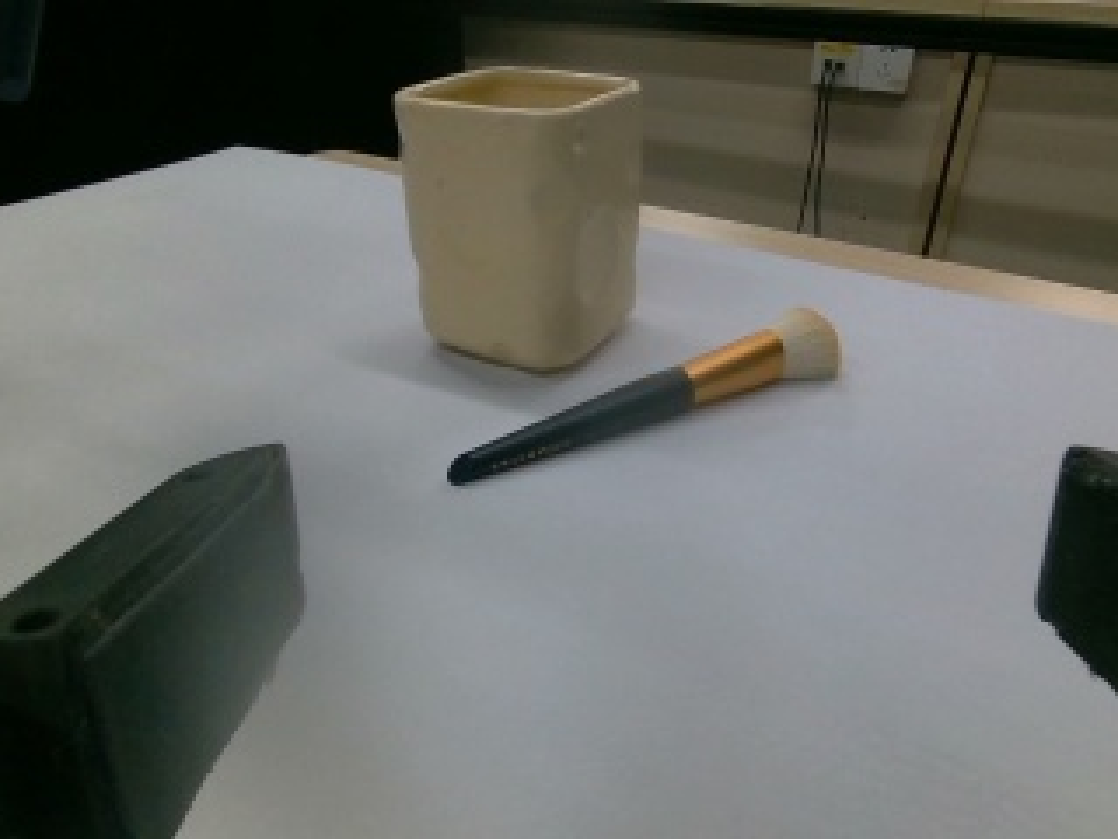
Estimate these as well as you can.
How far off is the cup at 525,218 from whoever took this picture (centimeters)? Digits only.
28.3
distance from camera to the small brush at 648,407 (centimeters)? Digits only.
28.9
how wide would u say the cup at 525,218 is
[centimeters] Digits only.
9.5
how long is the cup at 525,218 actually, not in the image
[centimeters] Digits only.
13.6
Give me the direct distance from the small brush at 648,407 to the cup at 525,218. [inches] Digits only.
3.3
